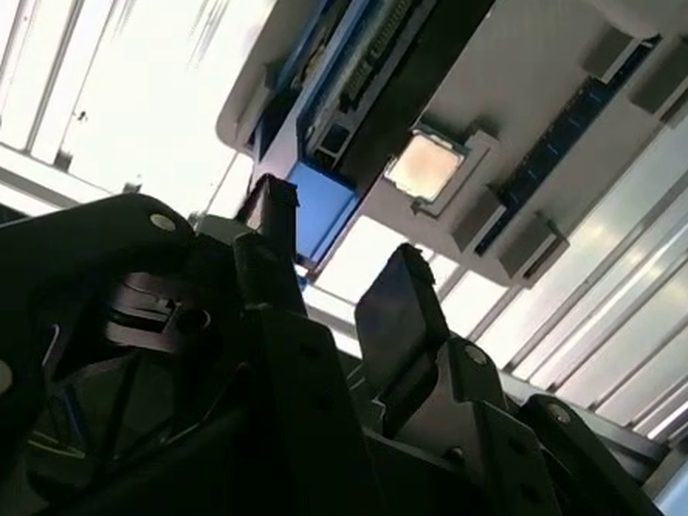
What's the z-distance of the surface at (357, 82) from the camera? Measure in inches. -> 6.8 inches
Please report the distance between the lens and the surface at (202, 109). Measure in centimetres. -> 32.5 centimetres
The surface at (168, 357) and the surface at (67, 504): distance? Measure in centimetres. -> 4.5 centimetres
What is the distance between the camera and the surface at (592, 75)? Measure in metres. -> 0.316 metres
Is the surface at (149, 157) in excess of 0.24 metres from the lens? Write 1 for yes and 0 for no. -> 1
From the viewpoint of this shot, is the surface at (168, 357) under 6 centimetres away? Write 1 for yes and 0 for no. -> 0
